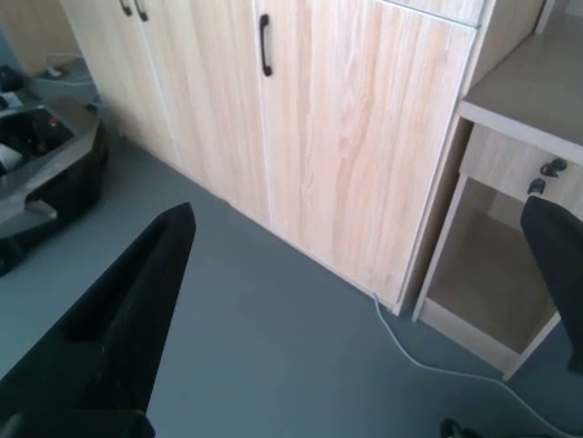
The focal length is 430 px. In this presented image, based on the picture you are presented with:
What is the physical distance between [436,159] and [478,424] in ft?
1.927

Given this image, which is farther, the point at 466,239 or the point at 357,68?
the point at 466,239

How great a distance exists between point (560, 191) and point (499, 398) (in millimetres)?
535

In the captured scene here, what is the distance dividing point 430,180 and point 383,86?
0.177 meters

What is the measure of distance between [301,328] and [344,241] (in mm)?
238

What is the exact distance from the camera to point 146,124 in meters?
1.279

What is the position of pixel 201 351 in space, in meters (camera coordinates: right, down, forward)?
(-0.207, 0.307, 1.000)

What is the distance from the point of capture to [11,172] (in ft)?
3.809

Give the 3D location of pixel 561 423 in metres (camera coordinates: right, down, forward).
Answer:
(0.575, 0.434, 0.870)

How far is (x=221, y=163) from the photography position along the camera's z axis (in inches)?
44.41

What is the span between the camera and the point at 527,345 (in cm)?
85.0

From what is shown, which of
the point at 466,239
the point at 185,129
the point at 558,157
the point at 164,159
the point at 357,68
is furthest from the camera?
the point at 164,159

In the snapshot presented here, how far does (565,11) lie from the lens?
0.793 metres

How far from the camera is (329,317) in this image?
1.039m

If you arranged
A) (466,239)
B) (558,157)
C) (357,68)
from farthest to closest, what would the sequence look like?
(466,239)
(357,68)
(558,157)

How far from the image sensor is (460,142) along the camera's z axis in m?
0.686

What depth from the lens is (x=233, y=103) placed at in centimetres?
95.6

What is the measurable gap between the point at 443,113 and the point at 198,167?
757mm

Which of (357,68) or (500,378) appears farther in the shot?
(500,378)

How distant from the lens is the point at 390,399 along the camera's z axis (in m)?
0.919

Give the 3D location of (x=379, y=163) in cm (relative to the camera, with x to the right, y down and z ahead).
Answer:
(16.1, -10.1, 78.0)

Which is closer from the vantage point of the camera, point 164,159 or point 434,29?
point 434,29

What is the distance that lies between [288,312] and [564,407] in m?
0.645
